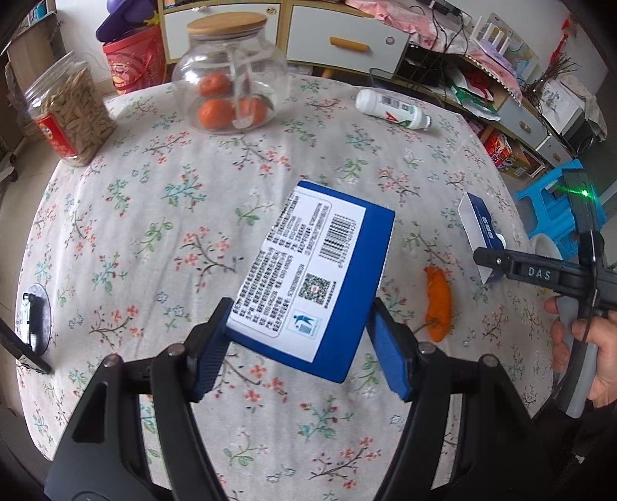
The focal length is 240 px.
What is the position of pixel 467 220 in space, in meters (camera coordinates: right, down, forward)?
(0.199, -0.026, 0.229)

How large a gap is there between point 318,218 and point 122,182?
0.744 feet

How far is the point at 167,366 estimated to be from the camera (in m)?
0.06

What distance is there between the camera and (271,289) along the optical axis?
9.9 centimetres

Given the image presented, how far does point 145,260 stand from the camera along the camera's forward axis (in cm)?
17.2

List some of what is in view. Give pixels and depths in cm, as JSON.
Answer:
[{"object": "orange peel", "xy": [438, 305], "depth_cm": 17.5}, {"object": "floral tabletop", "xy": [154, 231], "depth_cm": 18.4}, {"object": "blue box", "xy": [314, 270], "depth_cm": 10.2}]

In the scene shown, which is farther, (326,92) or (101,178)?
(326,92)

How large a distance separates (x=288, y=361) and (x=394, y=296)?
138mm

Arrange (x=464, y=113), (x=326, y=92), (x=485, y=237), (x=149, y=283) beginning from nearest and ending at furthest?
(x=149, y=283), (x=485, y=237), (x=326, y=92), (x=464, y=113)

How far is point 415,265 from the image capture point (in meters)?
0.21

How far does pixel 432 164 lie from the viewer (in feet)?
0.91

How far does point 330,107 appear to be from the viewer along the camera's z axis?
0.958ft

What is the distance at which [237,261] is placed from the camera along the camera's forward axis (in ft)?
0.60

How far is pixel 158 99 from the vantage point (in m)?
0.26

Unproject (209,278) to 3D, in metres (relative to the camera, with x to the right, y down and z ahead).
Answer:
(-0.070, 0.028, 0.175)

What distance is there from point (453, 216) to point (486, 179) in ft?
0.50

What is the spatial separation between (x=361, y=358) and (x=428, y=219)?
16.5cm

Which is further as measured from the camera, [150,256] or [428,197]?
[428,197]
